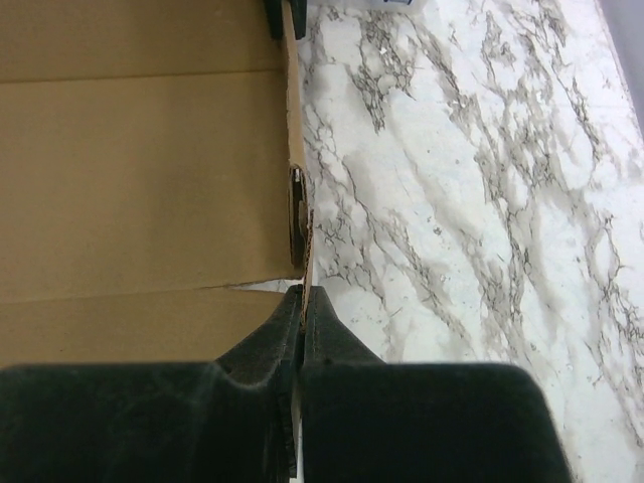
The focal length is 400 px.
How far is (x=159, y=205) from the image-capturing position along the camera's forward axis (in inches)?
9.93

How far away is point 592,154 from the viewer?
42.0cm

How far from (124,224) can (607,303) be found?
42.4 centimetres

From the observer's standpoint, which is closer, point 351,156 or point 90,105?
point 90,105

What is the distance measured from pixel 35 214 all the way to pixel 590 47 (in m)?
0.58

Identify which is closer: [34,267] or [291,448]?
[291,448]

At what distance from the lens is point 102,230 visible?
9.62 inches

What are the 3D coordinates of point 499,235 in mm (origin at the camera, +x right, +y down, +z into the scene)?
(161, -8, 363)

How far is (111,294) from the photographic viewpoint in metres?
0.23

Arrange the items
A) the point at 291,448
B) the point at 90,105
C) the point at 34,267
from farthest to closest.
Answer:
the point at 90,105 → the point at 34,267 → the point at 291,448

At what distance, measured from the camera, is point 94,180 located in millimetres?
253

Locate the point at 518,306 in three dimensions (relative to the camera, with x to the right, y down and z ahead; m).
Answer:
(0.172, 0.055, 0.349)

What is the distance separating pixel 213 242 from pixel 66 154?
0.12m

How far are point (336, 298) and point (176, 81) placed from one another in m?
0.20

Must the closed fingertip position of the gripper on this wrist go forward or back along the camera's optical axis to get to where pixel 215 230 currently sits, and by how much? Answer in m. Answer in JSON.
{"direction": "forward", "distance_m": 0.100}

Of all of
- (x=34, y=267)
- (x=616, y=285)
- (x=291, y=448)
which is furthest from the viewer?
(x=616, y=285)

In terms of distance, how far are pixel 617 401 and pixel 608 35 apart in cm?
42.5

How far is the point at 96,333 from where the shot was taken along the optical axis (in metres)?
0.23

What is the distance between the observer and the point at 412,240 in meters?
0.34

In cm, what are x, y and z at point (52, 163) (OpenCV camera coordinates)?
(-17.7, -5.3, 25.3)

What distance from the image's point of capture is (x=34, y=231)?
24.0 centimetres

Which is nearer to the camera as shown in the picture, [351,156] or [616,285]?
[351,156]

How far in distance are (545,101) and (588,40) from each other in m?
0.12

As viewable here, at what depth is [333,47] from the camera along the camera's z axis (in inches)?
14.53

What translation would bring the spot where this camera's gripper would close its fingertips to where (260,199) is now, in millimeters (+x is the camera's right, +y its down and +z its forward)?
(-36, -48, 104)

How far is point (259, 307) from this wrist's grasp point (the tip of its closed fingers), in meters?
0.10

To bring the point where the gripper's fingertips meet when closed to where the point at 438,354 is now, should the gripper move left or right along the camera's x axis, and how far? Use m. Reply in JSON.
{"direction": "right", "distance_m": 0.097}
